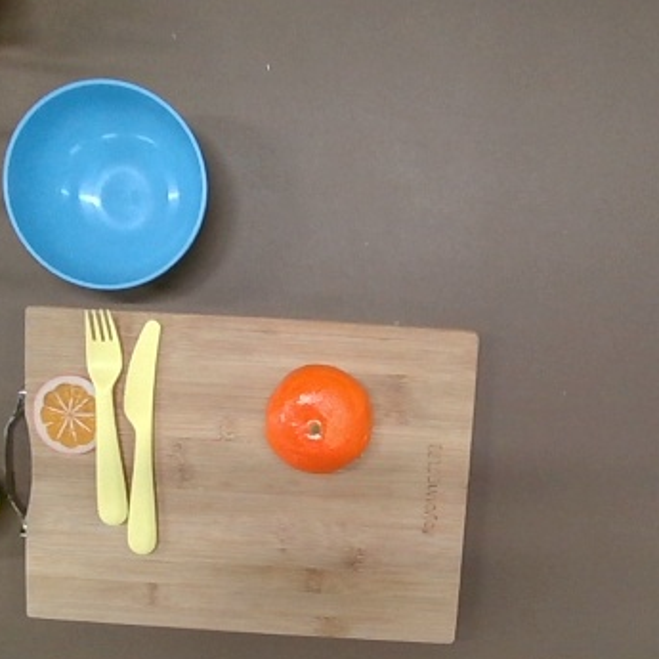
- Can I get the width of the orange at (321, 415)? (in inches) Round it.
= 3
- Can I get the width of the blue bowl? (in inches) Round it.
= 5
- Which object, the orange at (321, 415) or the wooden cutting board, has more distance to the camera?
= wooden cutting board
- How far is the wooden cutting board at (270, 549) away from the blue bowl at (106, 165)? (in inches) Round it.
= 12
